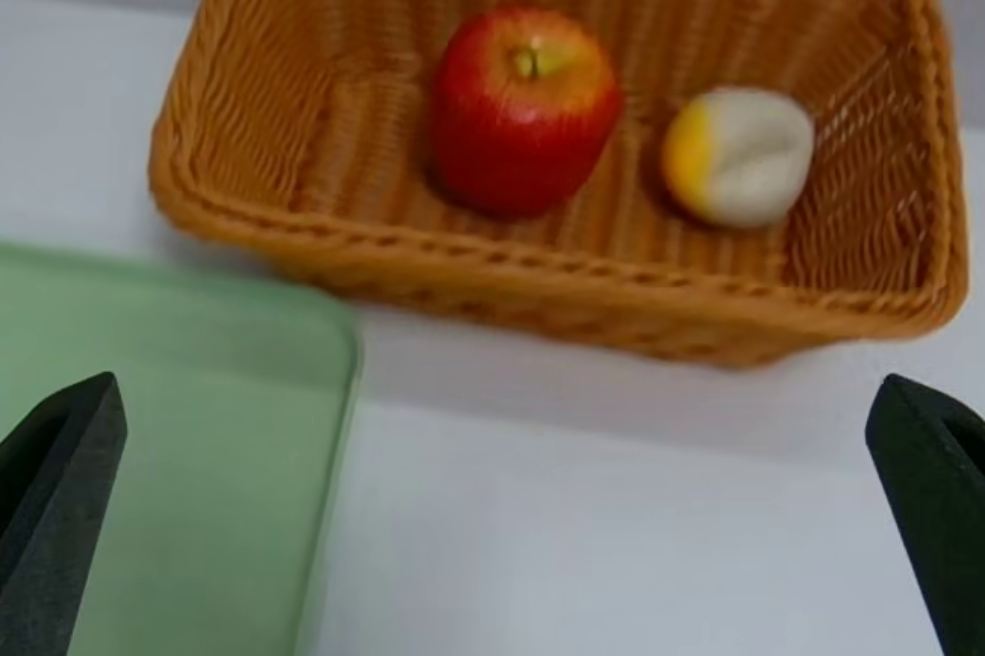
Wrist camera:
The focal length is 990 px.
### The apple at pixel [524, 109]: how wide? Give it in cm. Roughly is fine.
7 centimetres

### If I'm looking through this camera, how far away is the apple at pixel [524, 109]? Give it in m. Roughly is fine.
0.38 metres

